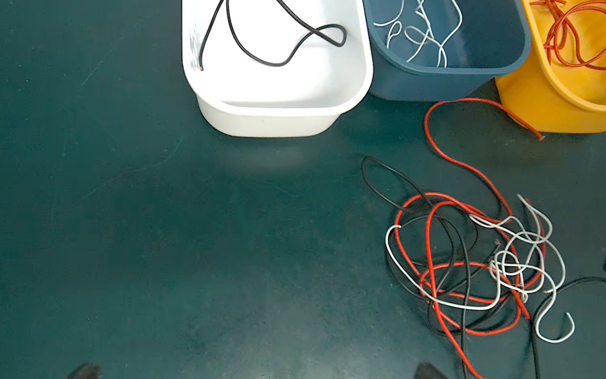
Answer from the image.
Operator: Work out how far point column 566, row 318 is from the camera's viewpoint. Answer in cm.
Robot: 34.3
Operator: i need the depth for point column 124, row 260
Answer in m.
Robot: 0.252
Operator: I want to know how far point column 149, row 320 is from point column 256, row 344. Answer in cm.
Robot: 9.2
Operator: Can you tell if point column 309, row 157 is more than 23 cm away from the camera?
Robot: yes
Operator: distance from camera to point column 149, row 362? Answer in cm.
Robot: 23.4
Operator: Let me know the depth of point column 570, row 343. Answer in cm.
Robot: 33.6
